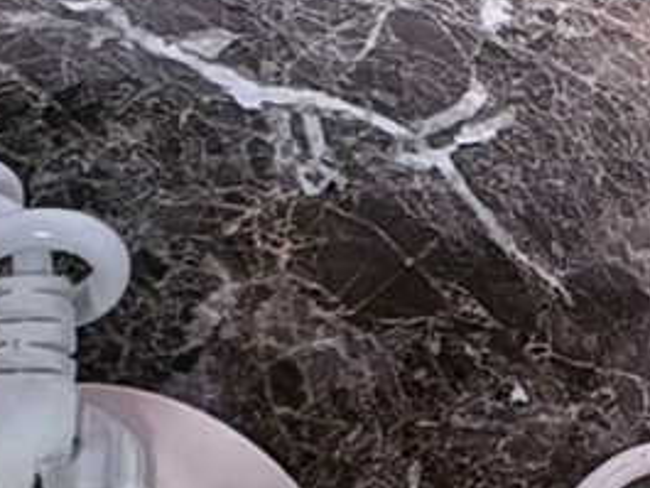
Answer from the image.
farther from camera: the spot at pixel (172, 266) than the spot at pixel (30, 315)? Yes.
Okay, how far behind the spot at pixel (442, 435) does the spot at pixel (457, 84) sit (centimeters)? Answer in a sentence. My estimate is 2.8 cm.
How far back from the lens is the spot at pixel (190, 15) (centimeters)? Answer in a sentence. The camera is 20.0 cm from the spot at pixel (190, 15).
